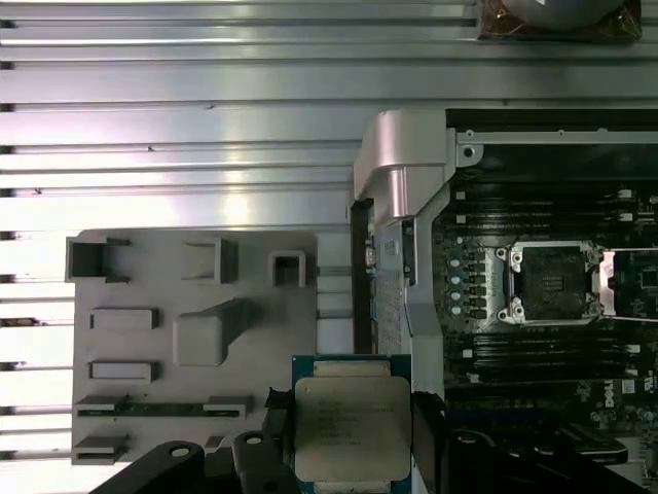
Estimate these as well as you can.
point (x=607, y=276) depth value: 0.35m
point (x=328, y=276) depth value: 0.38m
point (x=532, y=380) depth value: 0.36m
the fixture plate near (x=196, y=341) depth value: 0.23m
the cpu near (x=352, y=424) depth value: 0.15m
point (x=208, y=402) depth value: 0.35m
